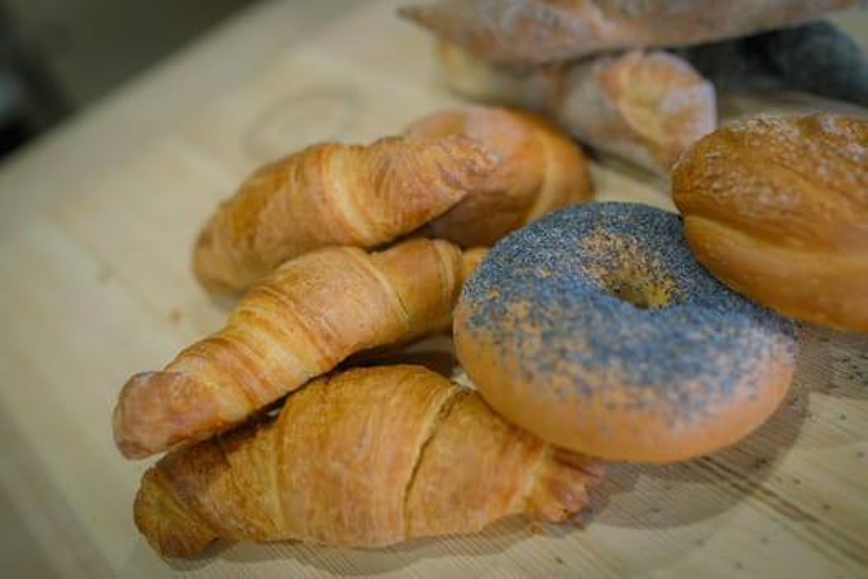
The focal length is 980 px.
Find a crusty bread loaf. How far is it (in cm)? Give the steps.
Pixel: (600, 100)
Edges: (442, 70), (716, 119)
Size in pixels = sqrt((716 - 442)**2 + (119 - 70)**2) = 278 px
Real size ~ 11.9 cm
Distance from the camera = focal length * real size / size in pixels = 980 * 11.9 / 278 = 41.9 cm
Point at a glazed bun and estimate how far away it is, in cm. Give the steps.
Pixel: (784, 214)
Edges: (723, 126), (863, 331)
Size in pixels = sqrt((863 - 723)**2 + (331 - 126)**2) = 248 px
Real size ~ 7.8 cm
Distance from the camera = focal length * real size / size in pixels = 980 * 7.8 / 248 = 30.8 cm
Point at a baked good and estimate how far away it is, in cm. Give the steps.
Pixel: (359, 468)
Edges: (138, 495), (594, 459)
Size in pixels = sqrt((594 - 138)**2 + (495 - 459)**2) = 457 px
Real size ~ 15.0 cm
Distance from the camera = focal length * real size / size in pixels = 980 * 15.0 / 457 = 32.2 cm
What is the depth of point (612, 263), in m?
0.335
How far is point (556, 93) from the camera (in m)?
0.447
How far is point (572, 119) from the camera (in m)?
0.441
